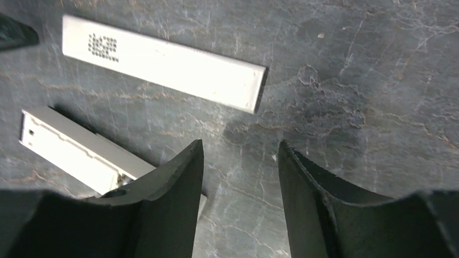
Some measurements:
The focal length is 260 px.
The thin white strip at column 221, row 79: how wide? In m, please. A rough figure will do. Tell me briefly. The thin white strip at column 221, row 79 is approximately 0.03 m in width.
